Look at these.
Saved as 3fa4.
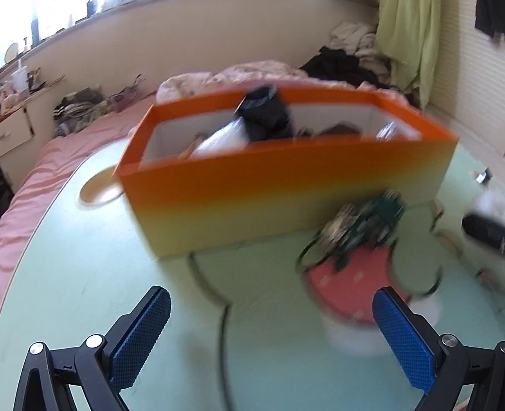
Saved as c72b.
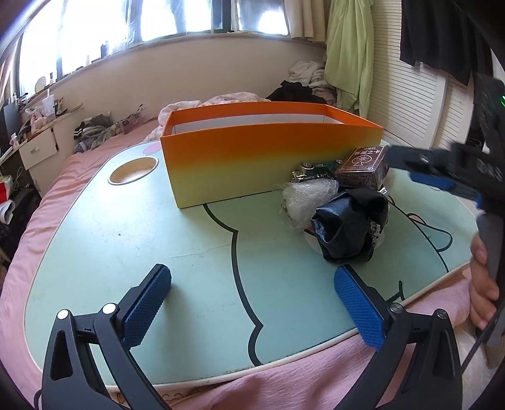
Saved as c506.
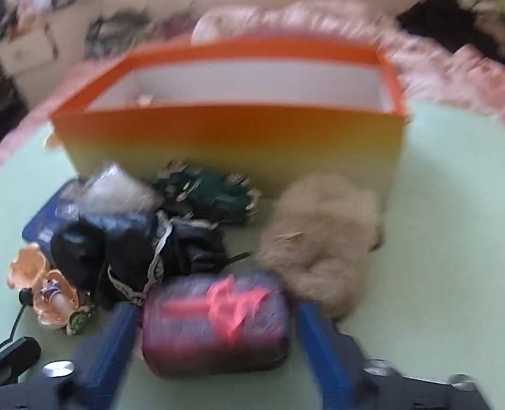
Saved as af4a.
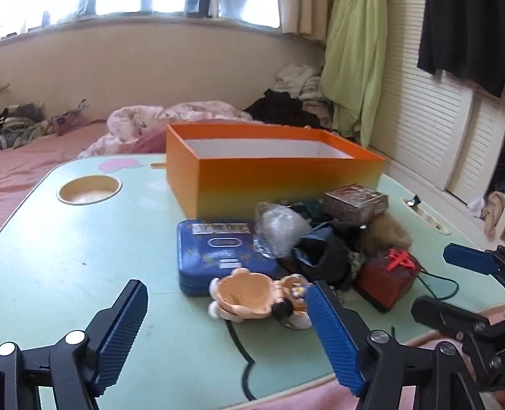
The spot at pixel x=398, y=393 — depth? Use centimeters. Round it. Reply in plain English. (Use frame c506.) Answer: Looks like 6 cm.
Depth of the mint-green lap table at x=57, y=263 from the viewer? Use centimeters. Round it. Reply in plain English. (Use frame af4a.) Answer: The depth is 15 cm.
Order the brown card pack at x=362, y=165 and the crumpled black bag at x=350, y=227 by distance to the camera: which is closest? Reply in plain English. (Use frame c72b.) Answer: the crumpled black bag
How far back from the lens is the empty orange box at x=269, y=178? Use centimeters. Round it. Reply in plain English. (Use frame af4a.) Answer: About 21 cm from the camera.
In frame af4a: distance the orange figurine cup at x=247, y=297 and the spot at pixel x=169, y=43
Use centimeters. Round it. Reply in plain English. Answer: I'd say 136 cm.
